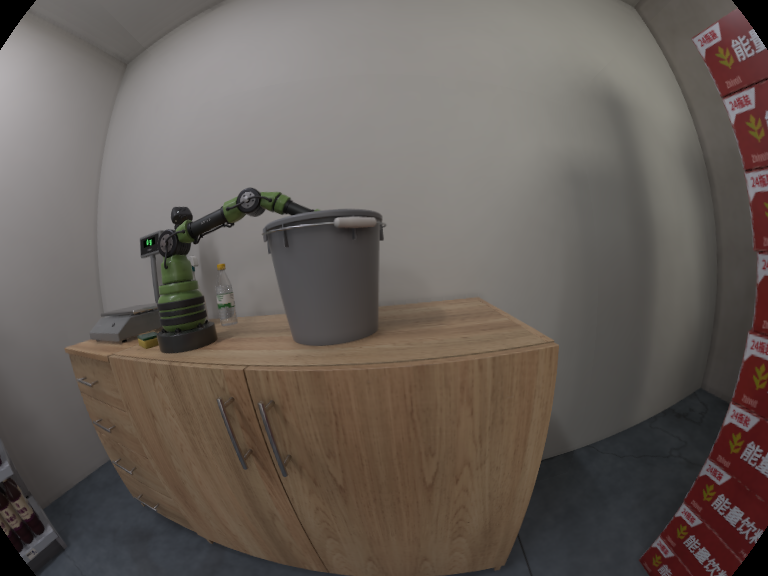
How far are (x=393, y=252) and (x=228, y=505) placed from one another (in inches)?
38.04

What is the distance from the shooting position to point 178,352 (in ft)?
1.72

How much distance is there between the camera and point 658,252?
32.65 inches

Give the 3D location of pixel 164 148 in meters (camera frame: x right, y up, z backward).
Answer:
(-1.143, 0.727, -0.958)

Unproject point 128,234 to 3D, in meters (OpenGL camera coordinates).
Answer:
(-1.434, 0.300, -1.028)

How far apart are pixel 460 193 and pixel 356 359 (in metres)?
0.71

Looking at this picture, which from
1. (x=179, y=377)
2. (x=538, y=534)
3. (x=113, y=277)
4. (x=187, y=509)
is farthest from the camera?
(x=113, y=277)

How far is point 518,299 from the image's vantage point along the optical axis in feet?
3.01

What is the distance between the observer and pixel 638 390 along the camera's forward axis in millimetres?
909

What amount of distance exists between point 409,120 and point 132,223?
1.51 metres

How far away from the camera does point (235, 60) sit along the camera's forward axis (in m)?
0.88

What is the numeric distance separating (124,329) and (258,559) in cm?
97.0

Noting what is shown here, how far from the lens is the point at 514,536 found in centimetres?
44.0

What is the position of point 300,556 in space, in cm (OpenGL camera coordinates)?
(-25.0, -80.5, -50.3)

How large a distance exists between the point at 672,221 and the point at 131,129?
123.50 inches

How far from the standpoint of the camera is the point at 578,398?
93.9 centimetres

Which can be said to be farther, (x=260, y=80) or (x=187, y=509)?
(x=260, y=80)

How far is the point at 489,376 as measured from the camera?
39.6cm

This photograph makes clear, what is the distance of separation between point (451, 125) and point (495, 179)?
26.0 cm

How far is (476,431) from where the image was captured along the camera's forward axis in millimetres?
409

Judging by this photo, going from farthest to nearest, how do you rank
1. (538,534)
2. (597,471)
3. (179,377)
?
(597,471)
(538,534)
(179,377)

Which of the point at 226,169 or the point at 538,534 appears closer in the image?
the point at 538,534

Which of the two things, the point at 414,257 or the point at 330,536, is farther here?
the point at 414,257
